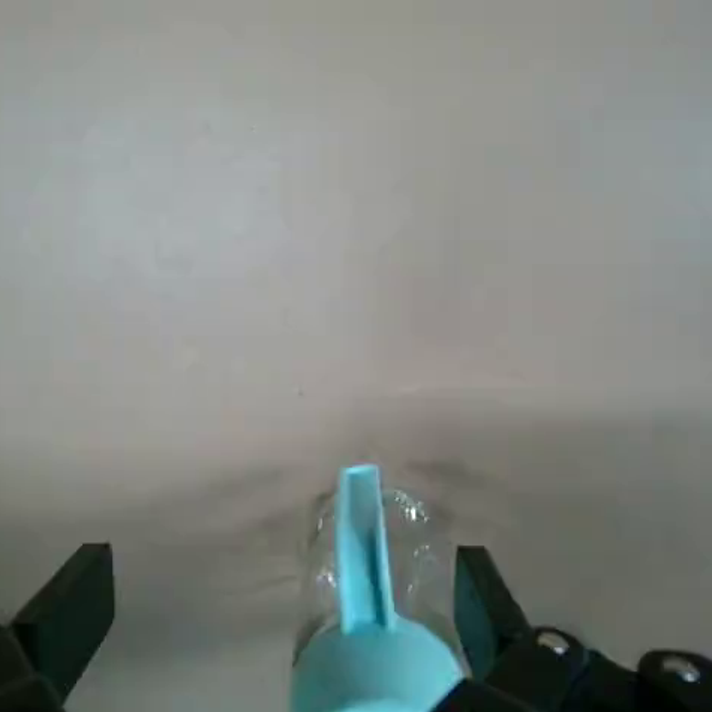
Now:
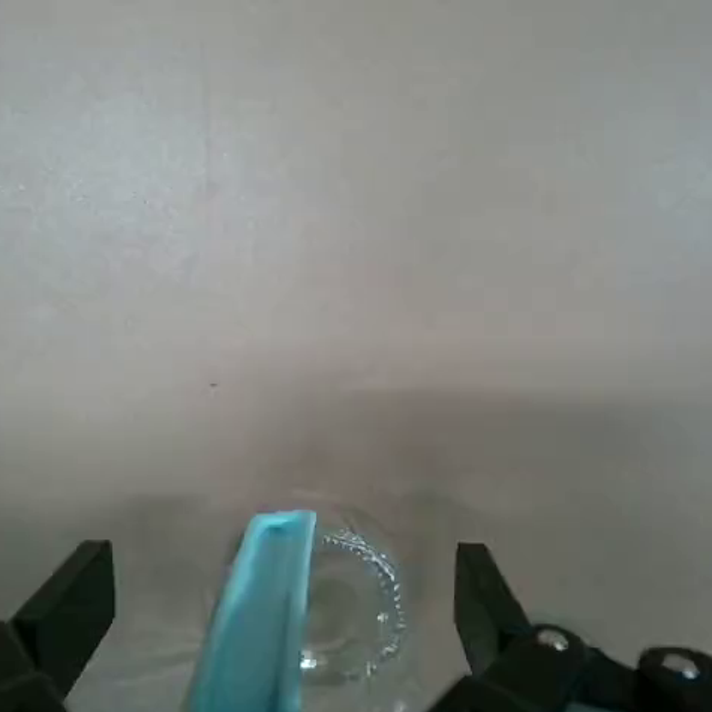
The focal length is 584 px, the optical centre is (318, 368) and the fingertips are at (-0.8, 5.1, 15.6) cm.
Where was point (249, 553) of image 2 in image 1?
[337, 491]
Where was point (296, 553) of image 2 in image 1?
[372, 494]
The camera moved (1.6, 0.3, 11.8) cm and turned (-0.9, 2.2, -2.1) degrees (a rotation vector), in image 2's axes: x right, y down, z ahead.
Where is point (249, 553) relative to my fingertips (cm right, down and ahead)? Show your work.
In image 1: (337, 491)
Lens distortion: small
With the camera's turn undone = (337, 491) rotated by (0.9, -2.2, 2.1) degrees = (310, 482)
Shift in y = 482 - 553 = -71 px
Pixels from centre = 482 - 368 = 114 px
Depth = (focal length · move down - pixels from centre · move ahead) / shift = (584 · 0.3 - 114 · 11.8) / (-71) = (175.2 - 1345.2) / (-71) = -1170 / (-71) = 16.5 cm
Right of the camera = (x - centre x) · depth / focal length = (249 - 318) · 16.5 / 584 = -1.9 cm
Down from the camera = (y - centre y) · depth / focal length = (553 - 368) · 16.5 / 584 = 5.2 cm
From the fingertips = (right, down, depth) - fingertips = (-1.9, 5.2, 16.5) - (-0.8, 5.1, 15.6) = (-1.1, 0.1, 0.9) cm
Is that point where the fingertips would close? maybe
